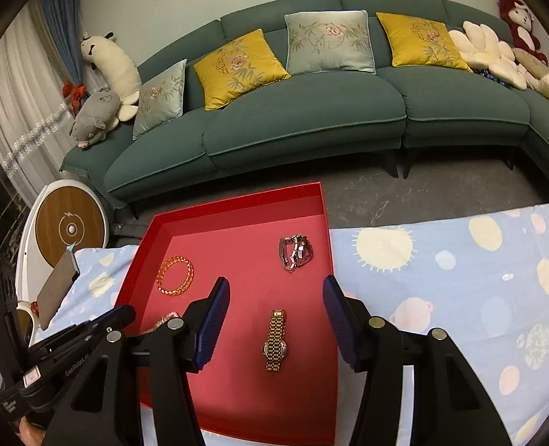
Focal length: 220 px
From the viewpoint of this photo, pixel (x=417, y=345) is 0.061 meters away.
In the real scene, the red tray at (x=239, y=211) and the gold watch at (x=276, y=341) are separated by 0.161 meters, point to point.
The red tray at (x=239, y=211) is at a depth of 0.274 meters.
Measured from the camera, the gold watch at (x=276, y=341) is 0.171 meters away.
